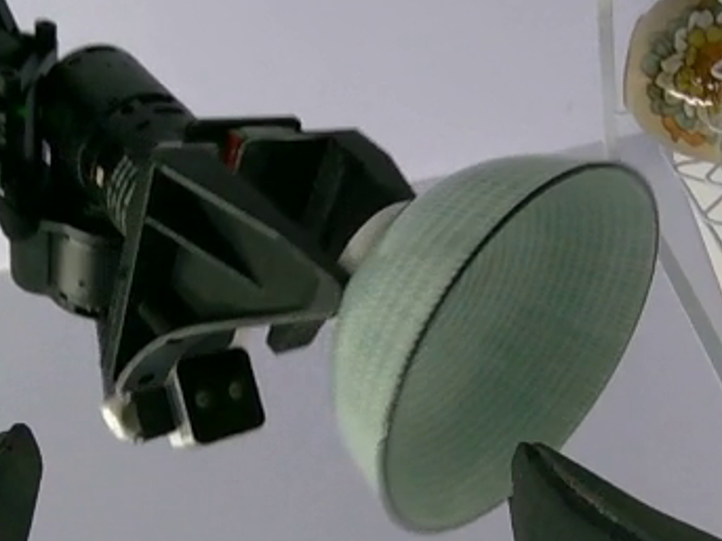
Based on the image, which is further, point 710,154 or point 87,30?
point 87,30

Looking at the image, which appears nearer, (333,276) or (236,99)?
(333,276)

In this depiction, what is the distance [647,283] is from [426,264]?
0.093 m

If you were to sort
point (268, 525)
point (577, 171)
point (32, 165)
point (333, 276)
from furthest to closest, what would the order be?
1. point (268, 525)
2. point (32, 165)
3. point (333, 276)
4. point (577, 171)

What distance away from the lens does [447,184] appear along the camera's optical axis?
0.705 ft

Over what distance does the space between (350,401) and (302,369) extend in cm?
63.5

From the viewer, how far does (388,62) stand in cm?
81.9

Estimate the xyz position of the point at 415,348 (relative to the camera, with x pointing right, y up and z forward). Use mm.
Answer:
(12, -18, 187)

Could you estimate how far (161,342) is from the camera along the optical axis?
284 mm

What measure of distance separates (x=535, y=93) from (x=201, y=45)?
0.336 meters

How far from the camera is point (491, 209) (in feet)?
0.636

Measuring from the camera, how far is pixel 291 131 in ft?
1.012

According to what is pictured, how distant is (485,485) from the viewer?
250 millimetres

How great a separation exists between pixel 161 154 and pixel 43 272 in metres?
0.158

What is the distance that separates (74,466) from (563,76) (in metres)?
0.630

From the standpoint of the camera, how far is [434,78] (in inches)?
33.10

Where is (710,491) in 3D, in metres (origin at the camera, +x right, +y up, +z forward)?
(0.294, -0.187, 0.697)

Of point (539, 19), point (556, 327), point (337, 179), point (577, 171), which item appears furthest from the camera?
point (539, 19)

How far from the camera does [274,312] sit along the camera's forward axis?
25.3cm

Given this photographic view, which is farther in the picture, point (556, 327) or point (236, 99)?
point (236, 99)

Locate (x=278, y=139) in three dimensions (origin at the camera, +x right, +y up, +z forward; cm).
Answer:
(-3.0, 4.6, 29.8)

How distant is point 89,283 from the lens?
383 mm

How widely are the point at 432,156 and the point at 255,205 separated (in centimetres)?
68.7
